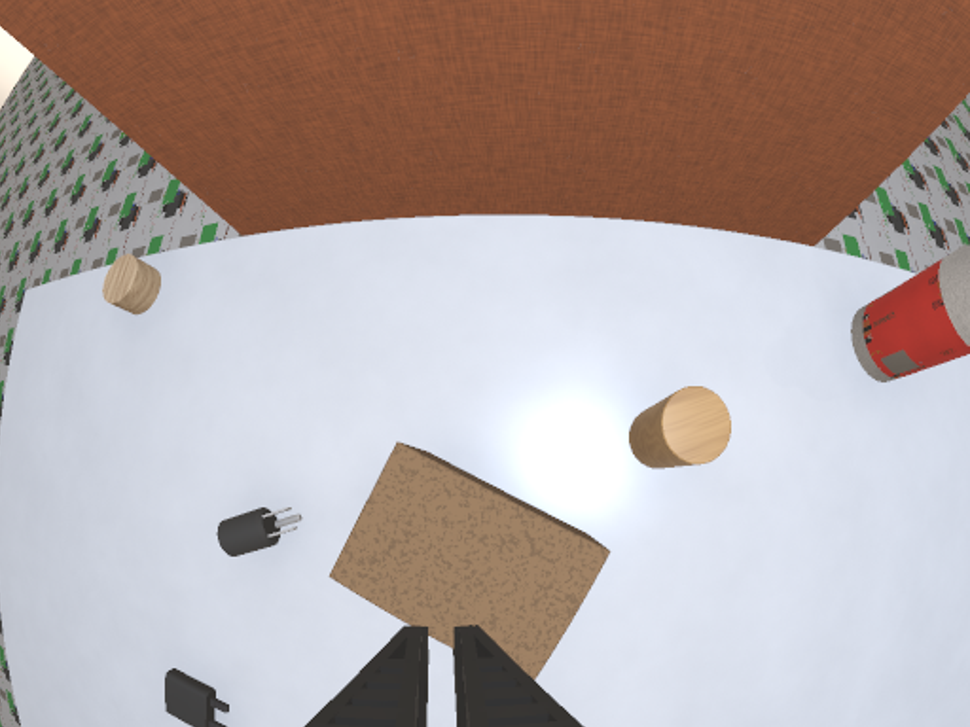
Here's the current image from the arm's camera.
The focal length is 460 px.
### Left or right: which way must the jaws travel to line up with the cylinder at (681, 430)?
right

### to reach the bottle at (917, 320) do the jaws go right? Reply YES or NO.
YES

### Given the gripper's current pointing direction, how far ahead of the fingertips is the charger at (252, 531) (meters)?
approximately 0.168 m

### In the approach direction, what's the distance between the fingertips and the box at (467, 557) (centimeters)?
approximately 10.2 cm

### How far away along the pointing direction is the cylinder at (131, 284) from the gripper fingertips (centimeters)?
approximately 23.8 cm

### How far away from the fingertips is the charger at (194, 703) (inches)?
approximately 12.0 in

